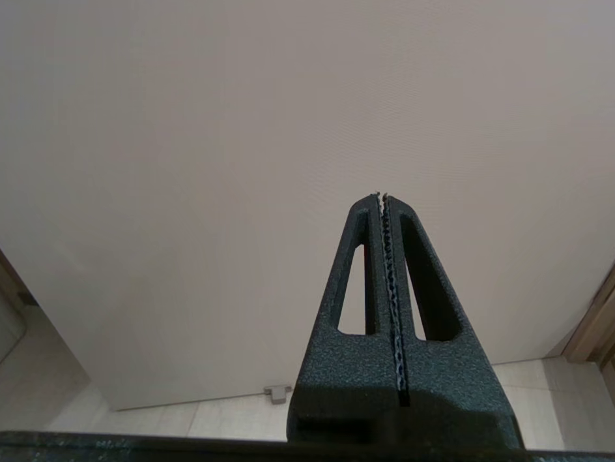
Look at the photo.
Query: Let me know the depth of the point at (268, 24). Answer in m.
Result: 0.38 m.
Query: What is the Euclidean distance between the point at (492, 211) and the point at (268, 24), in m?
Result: 0.37 m.
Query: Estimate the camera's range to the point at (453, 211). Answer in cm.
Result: 55 cm.
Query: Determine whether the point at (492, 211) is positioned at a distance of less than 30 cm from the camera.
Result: No.
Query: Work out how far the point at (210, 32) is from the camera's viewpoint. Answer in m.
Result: 0.38 m.
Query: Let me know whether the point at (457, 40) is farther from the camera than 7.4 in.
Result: Yes.
